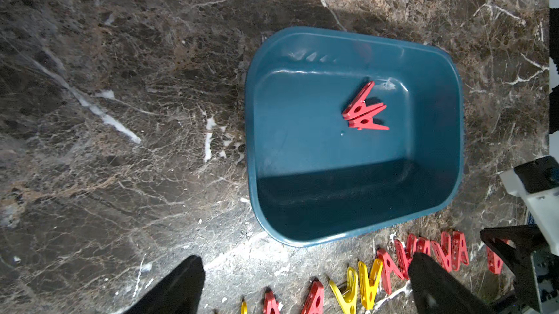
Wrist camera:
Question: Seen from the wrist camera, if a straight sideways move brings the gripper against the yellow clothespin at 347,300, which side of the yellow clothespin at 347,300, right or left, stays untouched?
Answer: Right

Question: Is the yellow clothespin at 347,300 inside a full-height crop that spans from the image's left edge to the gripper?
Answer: No

